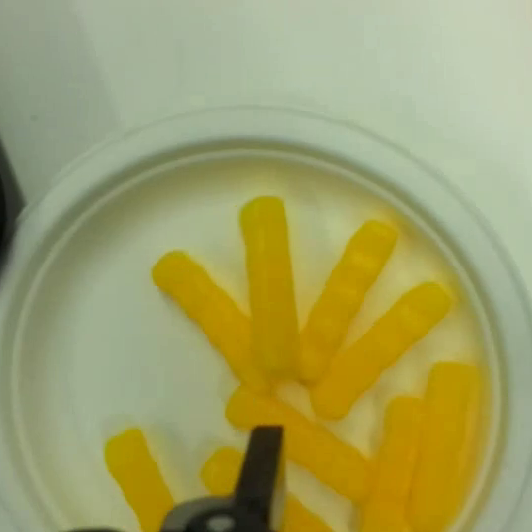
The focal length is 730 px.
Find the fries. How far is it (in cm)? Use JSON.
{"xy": [271, 289], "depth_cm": 22.0}
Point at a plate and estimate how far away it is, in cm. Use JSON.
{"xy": [83, 339], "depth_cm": 23.8}
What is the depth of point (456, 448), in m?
0.223
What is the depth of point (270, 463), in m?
0.138
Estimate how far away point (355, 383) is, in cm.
22.0
